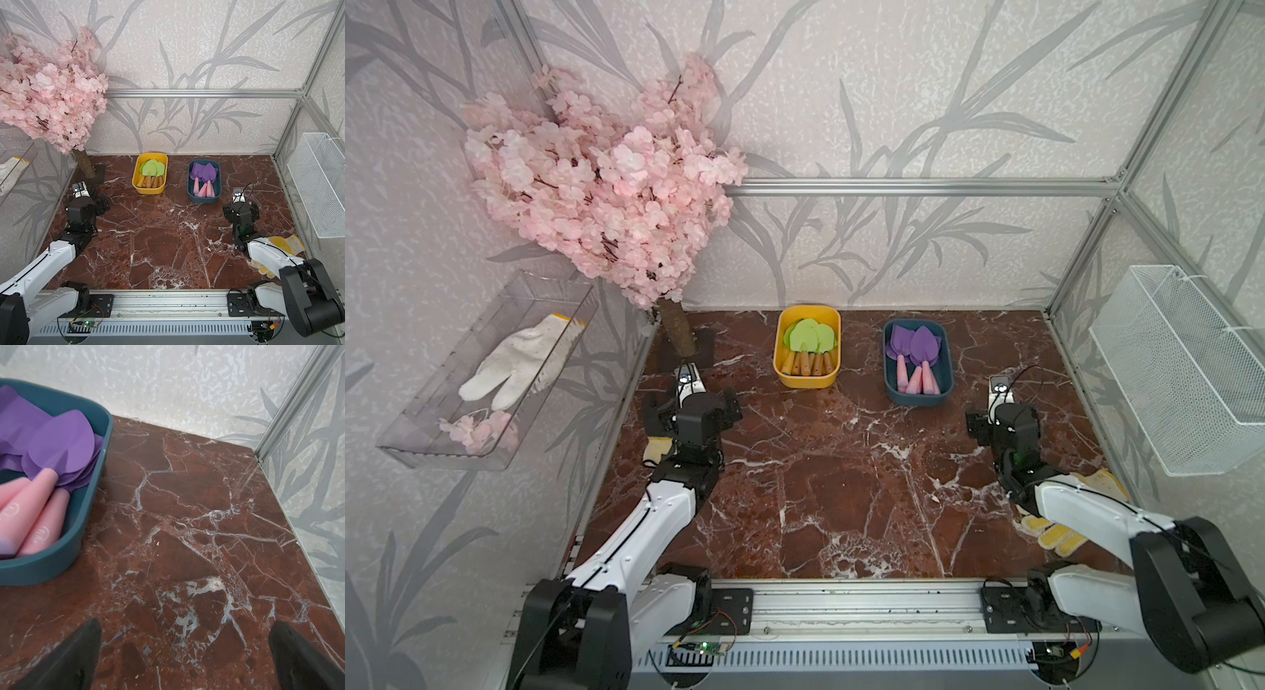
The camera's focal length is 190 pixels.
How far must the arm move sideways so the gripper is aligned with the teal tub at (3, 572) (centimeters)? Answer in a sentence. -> The lateral move that lines the hand up with the teal tub at (3, 572) is 13.5 cm left.
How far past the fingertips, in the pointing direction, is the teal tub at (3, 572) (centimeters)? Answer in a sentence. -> Along the gripper's pointing direction, the teal tub at (3, 572) lies ahead of the fingertips by 4.8 cm.
